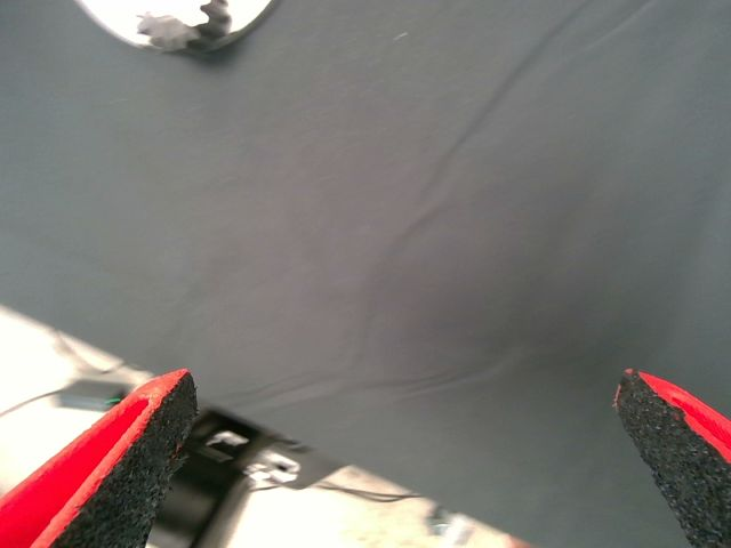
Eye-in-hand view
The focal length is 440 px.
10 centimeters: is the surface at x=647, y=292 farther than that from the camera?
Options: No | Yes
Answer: Yes
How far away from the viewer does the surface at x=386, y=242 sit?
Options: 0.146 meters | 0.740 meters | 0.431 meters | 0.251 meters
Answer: 0.251 meters
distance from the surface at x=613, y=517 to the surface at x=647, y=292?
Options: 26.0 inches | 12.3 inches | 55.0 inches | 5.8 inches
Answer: 5.8 inches
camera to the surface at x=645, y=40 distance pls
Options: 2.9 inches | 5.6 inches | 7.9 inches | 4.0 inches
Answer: 7.9 inches
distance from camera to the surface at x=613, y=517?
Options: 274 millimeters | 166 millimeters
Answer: 274 millimeters
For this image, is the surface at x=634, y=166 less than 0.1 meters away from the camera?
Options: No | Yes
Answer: No
